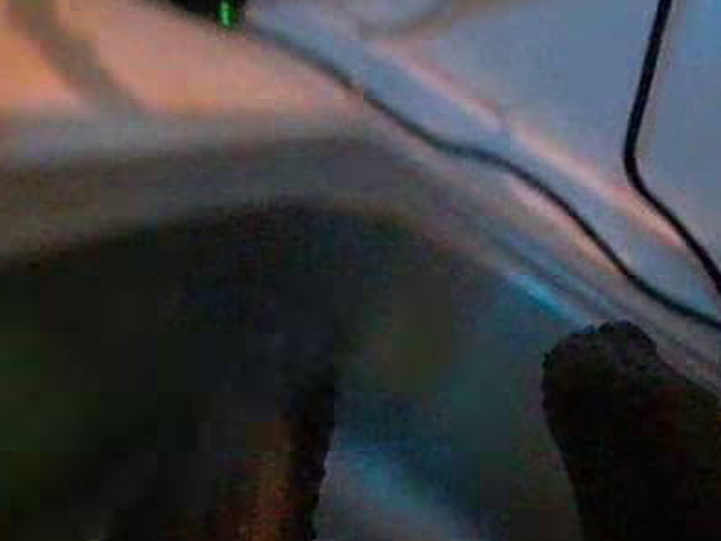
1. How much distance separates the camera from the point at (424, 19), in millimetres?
475 mm
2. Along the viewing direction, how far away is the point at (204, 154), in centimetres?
32.6 cm
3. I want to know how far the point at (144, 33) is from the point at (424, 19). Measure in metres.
0.173 m
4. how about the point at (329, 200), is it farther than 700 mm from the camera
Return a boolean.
false
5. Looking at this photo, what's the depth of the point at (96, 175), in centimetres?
26.9 cm
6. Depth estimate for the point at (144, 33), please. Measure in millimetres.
422 mm
